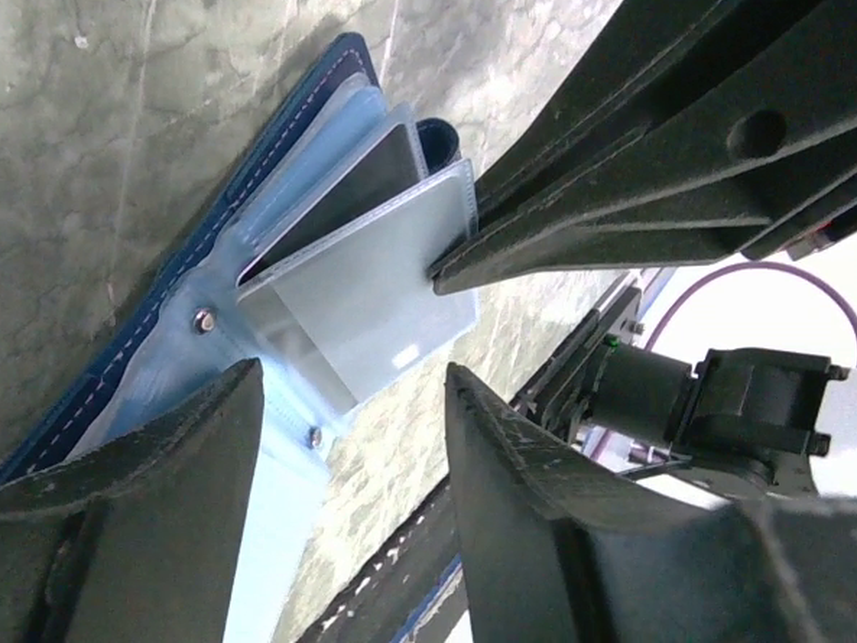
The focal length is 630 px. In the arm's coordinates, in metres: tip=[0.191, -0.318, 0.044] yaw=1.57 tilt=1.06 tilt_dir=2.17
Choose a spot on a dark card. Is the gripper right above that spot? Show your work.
Dark card: pixel (349, 198)
Where the gripper would land: (296, 354)
Error right in the image: about 0.013 m
Error up in the image: about 0.039 m
Image right, in the arm's axes = (cos(yaw), sin(yaw)) = (cos(1.57), sin(1.57)) = (0.001, 1.000)
Image up, in the arm's axes = (-sin(yaw), cos(yaw)) = (-1.000, 0.001)
Move = error right * image right + error up * image up = 0.013 * (0.001, 1.000) + 0.039 * (-1.000, 0.001) = (-0.039, 0.013) m
Goal = tip + move = (0.191, -0.318) + (-0.039, 0.013) = (0.152, -0.305) m
Length of the move = sqrt((-0.039)^2 + 0.013^2) = 0.041 m
Lined up (within 0.02 m)? 0.041 >= 0.02, so no
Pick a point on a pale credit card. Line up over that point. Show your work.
Pale credit card: pixel (382, 296)
Where the gripper would land: (296, 354)
Error right in the image: about 0.020 m
Error up in the image: about 0.013 m
Image right, in the arm's axes = (cos(yaw), sin(yaw)) = (cos(1.57), sin(1.57)) = (0.001, 1.000)
Image up, in the arm's axes = (-sin(yaw), cos(yaw)) = (-1.000, 0.001)
Move = error right * image right + error up * image up = 0.020 * (0.001, 1.000) + 0.013 * (-1.000, 0.001) = (-0.013, 0.020) m
Goal = tip + move = (0.191, -0.318) + (-0.013, 0.020) = (0.178, -0.298) m
Length of the move = sqrt((-0.013)^2 + 0.020^2) = 0.024 m
Lined up before the move (within 0.02 m)? 0.024 >= 0.02, so no
